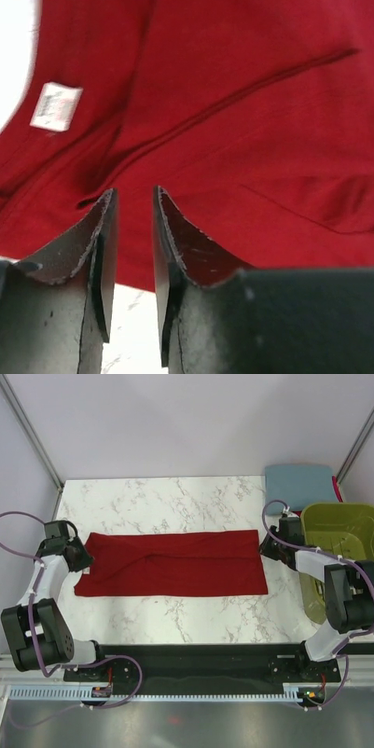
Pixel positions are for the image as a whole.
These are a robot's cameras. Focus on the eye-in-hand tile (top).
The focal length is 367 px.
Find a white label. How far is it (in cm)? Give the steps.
Location: (56, 106)
Endpoints: (47, 129), (63, 86)
Apparent span = √((63 − 47)² + (129 − 86)²) = 46 px
Real span ≈ 2.6 cm
Depth = focal length × real span ÷ apparent span = 367 × 2.6 ÷ 46 = 20.7 cm
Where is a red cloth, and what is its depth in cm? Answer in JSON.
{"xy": [235, 66], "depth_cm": 21.2}
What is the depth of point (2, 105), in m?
0.201
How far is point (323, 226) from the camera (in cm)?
26.8
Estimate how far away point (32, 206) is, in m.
0.211
